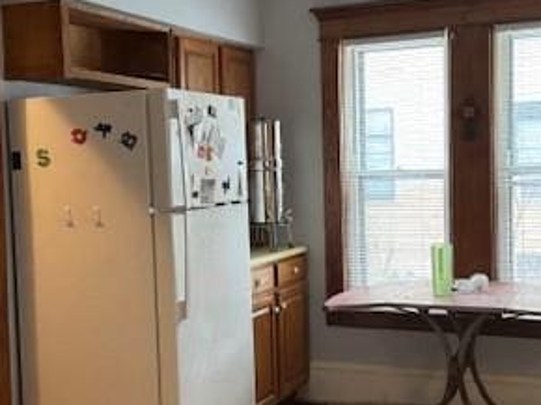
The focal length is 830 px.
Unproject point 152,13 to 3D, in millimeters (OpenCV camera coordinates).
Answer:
(-547, -871, 3843)

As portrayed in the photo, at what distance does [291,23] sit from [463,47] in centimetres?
103

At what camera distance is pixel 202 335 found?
11.3ft

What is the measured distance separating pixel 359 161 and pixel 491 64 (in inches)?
36.4

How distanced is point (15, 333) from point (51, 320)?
19 cm

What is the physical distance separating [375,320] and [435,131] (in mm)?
1117

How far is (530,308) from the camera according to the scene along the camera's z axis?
3606 millimetres

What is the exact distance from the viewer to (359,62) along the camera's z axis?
187 inches

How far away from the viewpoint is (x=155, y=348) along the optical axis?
3.27m

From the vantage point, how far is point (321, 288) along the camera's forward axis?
4.88m

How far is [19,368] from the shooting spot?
3492 millimetres

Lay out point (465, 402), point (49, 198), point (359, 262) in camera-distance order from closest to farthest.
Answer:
1. point (49, 198)
2. point (465, 402)
3. point (359, 262)

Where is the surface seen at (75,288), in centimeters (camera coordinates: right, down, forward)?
(-79, 35, 336)

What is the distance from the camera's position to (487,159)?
14.5 feet

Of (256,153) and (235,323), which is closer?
(235,323)

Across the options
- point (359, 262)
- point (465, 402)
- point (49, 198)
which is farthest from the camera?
point (359, 262)

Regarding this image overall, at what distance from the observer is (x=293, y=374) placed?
4.68m

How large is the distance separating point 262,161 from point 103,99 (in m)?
1.53

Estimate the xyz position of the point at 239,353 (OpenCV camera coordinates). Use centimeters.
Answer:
(-14, 68, 375)

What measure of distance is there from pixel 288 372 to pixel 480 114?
175 cm

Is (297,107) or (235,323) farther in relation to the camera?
(297,107)

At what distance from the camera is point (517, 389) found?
4425 mm
